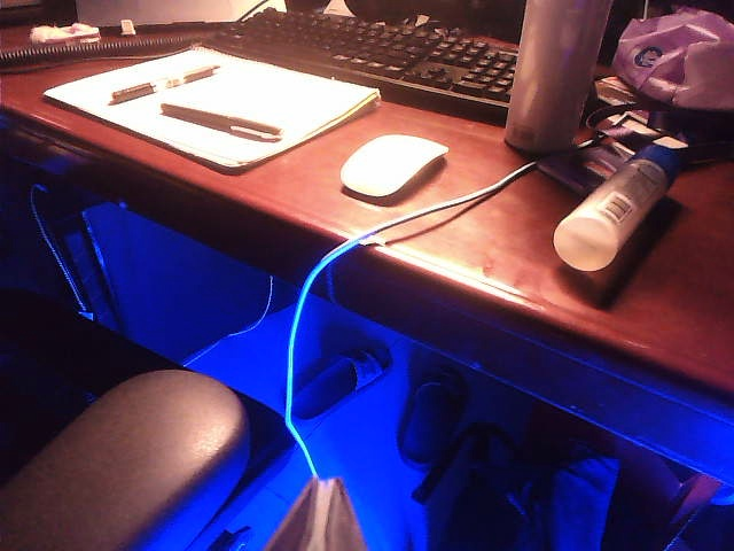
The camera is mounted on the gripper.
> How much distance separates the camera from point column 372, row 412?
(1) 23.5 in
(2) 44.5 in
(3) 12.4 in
(2)
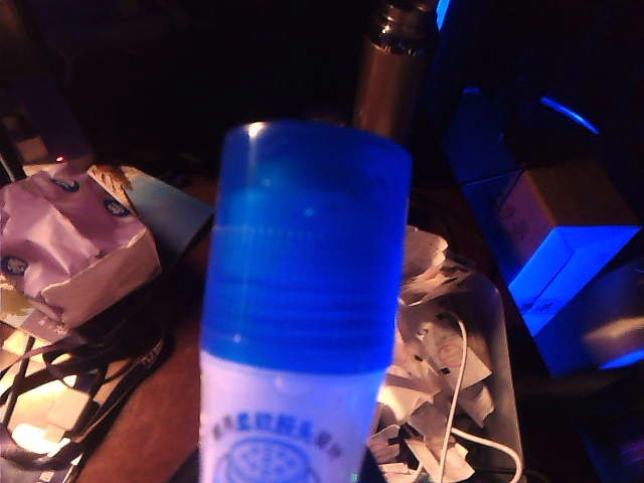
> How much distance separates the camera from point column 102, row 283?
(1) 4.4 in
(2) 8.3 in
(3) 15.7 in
(3)
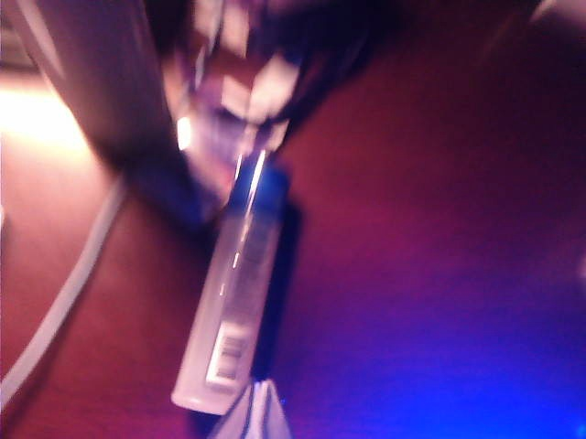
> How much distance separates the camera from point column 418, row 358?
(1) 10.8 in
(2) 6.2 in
(1)
